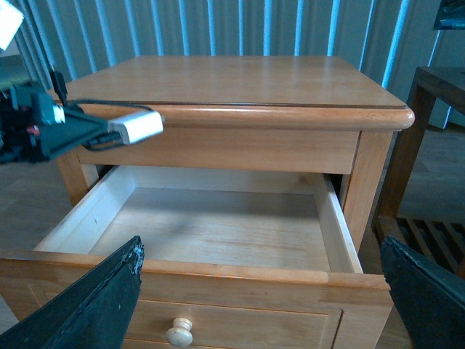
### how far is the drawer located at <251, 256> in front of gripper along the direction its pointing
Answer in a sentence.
That'd be 8.5 inches.

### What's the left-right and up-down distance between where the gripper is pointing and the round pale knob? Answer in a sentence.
The move is 2.3 inches to the left and 7.3 inches down.

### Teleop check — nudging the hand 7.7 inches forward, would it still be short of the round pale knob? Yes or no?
No.

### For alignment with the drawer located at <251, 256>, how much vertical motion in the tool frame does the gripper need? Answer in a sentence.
Go 8.8 inches down.

